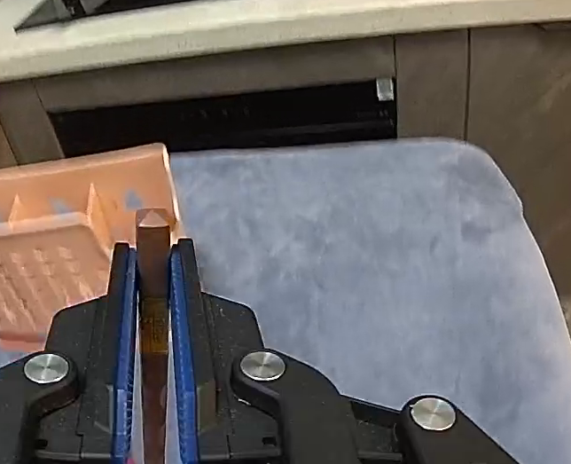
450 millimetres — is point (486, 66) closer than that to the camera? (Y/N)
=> N
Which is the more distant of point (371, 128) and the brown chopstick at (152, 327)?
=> Point (371, 128)
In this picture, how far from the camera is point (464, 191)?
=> 531 millimetres
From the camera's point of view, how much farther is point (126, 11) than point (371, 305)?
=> 400 millimetres
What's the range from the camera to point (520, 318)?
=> 415 millimetres
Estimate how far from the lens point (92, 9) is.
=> 880 millimetres
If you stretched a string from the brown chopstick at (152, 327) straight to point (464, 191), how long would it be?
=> 470 millimetres
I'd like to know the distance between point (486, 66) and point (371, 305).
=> 525 millimetres
